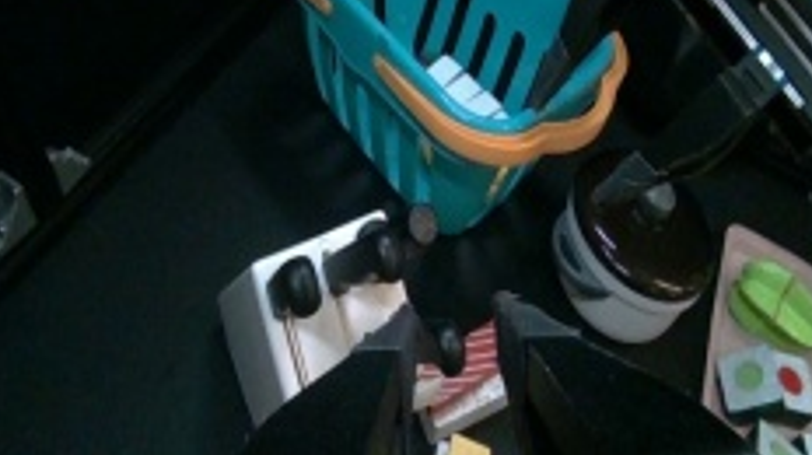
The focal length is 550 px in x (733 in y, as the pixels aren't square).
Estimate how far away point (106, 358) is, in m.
0.345
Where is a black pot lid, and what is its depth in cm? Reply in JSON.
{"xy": [663, 250], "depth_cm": 39.7}
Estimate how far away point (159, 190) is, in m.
0.413
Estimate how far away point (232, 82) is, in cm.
48.5
